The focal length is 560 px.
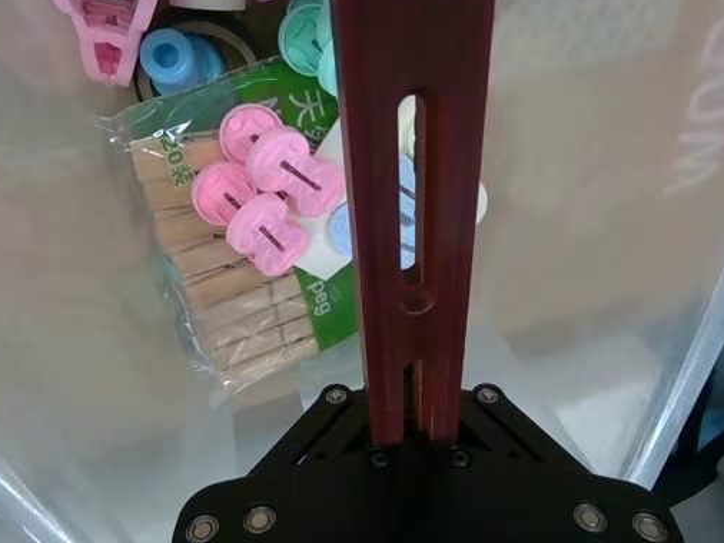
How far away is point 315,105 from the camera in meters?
0.219

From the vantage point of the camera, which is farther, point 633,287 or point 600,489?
point 633,287

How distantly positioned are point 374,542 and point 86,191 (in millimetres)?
195

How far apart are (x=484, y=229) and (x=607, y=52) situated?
4.14 inches

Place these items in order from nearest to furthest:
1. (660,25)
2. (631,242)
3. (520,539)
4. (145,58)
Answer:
1. (520,539)
2. (145,58)
3. (660,25)
4. (631,242)

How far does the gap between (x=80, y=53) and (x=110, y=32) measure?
21 millimetres

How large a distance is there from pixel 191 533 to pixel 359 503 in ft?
0.109

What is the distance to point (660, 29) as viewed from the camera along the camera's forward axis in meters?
0.261

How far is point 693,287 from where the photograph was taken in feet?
1.294

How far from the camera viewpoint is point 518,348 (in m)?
0.389

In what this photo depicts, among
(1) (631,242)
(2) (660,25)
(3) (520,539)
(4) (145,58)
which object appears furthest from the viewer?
(1) (631,242)

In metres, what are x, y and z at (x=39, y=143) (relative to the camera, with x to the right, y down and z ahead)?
(-0.124, -0.049, 0.216)

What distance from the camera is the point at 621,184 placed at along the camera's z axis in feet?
1.025

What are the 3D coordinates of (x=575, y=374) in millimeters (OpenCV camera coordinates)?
(154, 74, 401)

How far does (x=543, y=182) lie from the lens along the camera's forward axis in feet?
0.979

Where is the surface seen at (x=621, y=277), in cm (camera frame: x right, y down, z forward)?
(17.0, 0.4, 36.5)

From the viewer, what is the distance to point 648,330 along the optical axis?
1.340 ft

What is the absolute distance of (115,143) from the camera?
0.204 meters

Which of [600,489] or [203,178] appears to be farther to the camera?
[203,178]

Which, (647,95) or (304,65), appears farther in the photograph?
(647,95)

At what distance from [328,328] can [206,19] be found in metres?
0.153

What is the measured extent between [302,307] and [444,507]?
6.67 inches

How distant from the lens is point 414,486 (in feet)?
0.382
